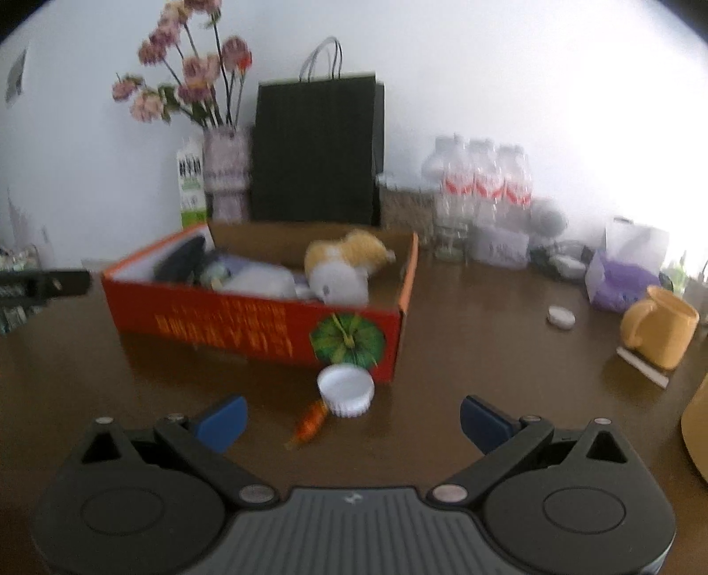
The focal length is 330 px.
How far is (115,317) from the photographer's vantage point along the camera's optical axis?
31.3 centimetres

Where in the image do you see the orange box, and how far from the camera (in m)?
[266, 323], 0.262 m

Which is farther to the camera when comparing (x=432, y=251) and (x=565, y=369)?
(x=432, y=251)

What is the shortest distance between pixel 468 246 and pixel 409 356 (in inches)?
13.36

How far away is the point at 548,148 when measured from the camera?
0.53 metres

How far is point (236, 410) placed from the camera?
0.372ft

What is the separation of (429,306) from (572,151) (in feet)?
1.69

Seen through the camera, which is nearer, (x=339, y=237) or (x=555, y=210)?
(x=339, y=237)

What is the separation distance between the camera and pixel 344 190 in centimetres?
58.4

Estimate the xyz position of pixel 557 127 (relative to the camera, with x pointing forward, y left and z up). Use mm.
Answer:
(503, -425, 402)

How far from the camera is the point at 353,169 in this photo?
1.832 ft

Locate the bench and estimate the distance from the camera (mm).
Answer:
(465,354), 314 mm

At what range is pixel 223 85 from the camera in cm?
54.4

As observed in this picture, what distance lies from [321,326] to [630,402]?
0.32 m

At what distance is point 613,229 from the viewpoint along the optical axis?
406 mm

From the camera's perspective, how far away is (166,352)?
29.4cm

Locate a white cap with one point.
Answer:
(346,392)

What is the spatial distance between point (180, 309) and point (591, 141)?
79.7 centimetres

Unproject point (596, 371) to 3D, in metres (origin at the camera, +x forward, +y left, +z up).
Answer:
(0.287, -0.266, -0.057)

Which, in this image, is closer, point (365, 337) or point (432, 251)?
point (365, 337)
